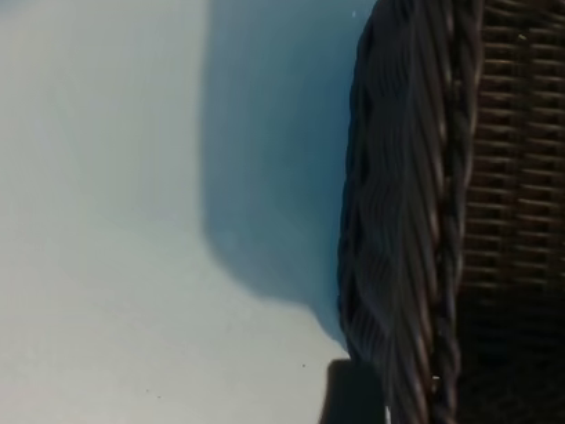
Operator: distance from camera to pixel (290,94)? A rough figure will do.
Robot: about 0.27 meters
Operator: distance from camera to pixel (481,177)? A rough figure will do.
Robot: about 0.29 meters
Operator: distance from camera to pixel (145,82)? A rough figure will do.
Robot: about 0.25 meters
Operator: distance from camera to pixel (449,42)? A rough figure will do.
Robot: about 0.18 meters
